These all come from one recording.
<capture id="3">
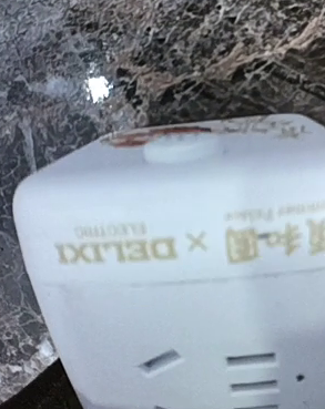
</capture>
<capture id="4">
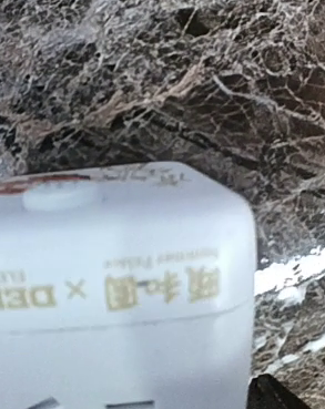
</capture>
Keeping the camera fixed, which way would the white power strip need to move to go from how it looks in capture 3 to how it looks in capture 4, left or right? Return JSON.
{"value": "left"}
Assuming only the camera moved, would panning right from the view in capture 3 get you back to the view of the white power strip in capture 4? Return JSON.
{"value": "yes"}
